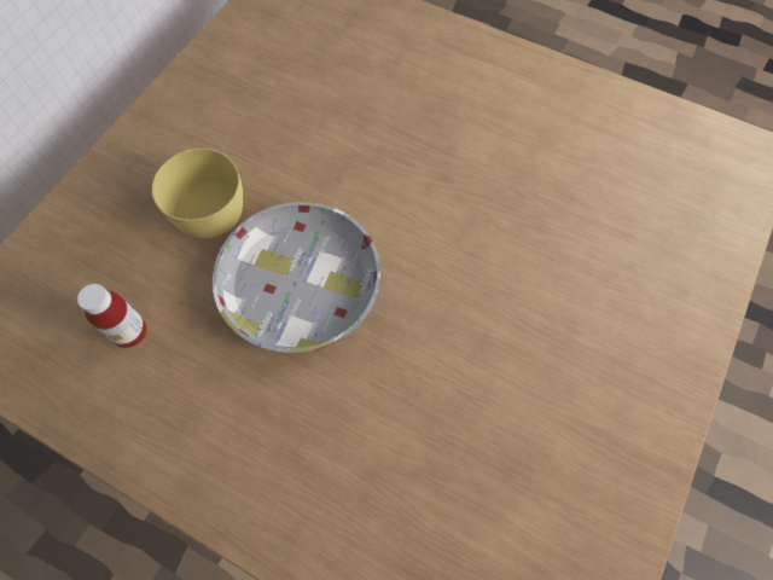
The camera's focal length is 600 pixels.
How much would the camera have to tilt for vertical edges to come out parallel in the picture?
Roughly 65°
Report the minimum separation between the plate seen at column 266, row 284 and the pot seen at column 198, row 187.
Roughly 1.5 centimeters
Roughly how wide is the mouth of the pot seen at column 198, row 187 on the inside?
Roughly 10.7 centimeters
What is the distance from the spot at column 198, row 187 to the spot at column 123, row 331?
Roughly 23.4 centimeters
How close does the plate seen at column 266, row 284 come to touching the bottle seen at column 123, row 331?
Roughly 9.1 centimeters
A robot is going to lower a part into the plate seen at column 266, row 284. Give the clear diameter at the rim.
Roughly 19.7 centimeters
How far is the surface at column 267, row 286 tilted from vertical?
Roughly 90°
